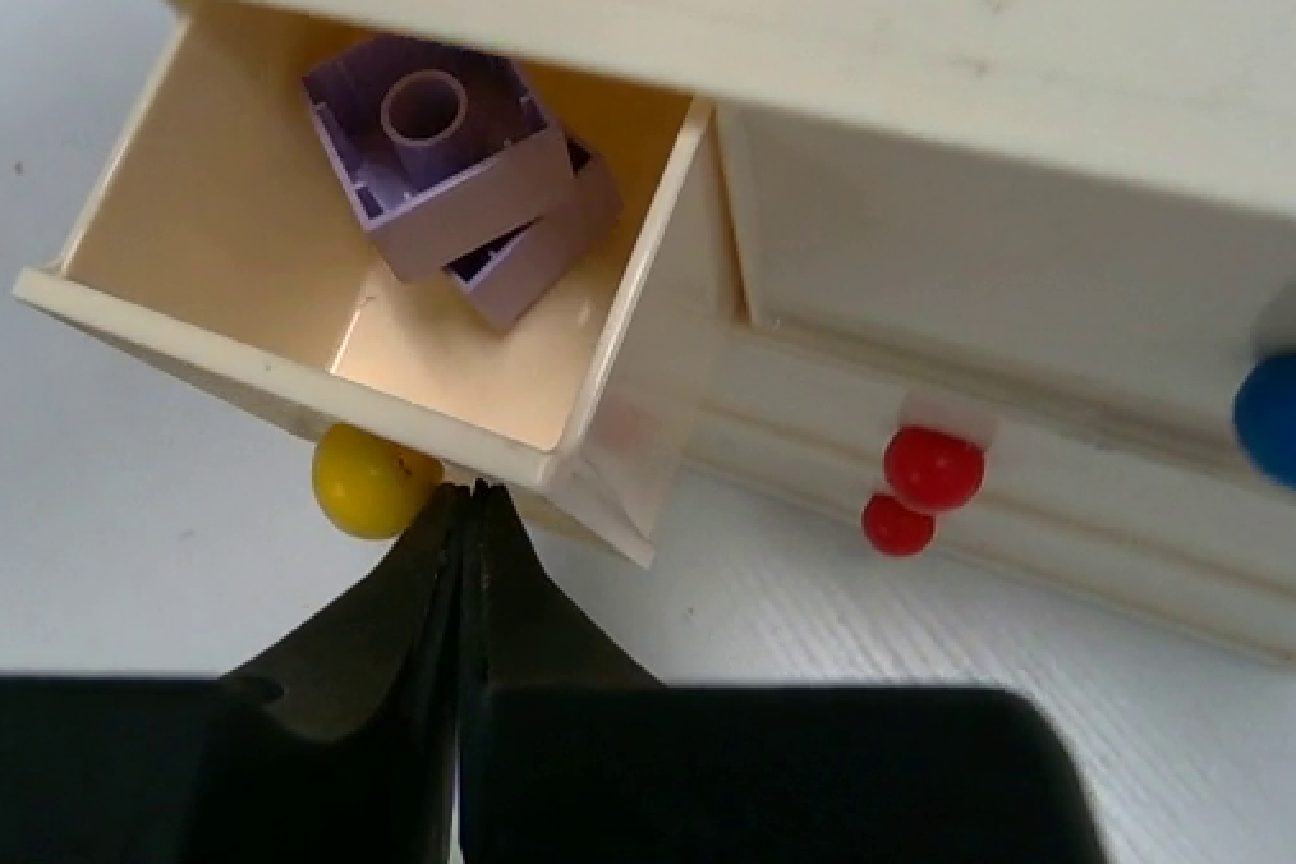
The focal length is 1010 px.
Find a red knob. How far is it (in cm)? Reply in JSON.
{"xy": [931, 466], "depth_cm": 19.7}
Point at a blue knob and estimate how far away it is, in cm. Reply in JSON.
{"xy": [1284, 402], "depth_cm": 11.5}
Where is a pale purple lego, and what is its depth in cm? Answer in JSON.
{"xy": [443, 141], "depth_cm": 14.3}
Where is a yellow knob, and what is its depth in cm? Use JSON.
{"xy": [374, 484], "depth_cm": 14.6}
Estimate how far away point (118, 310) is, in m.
0.128
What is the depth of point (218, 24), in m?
0.140
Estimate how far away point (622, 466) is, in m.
0.134
